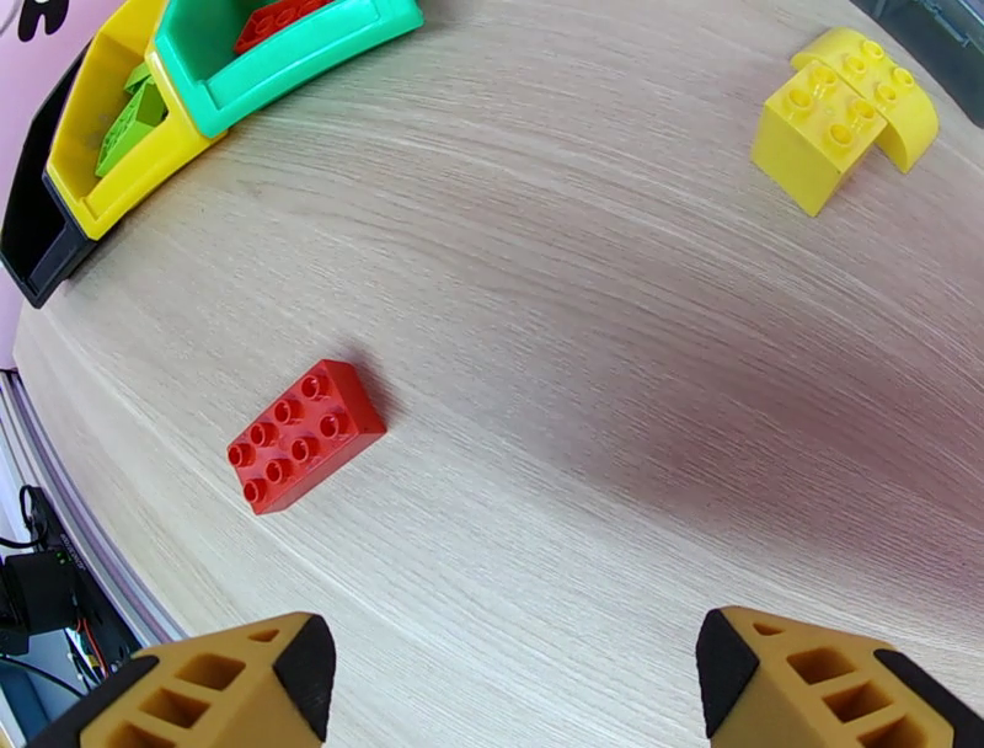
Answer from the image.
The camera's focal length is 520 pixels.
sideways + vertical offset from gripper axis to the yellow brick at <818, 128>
8.9 cm right, 9.9 cm up
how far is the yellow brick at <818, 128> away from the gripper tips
15.5 cm
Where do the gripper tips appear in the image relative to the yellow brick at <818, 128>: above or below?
below
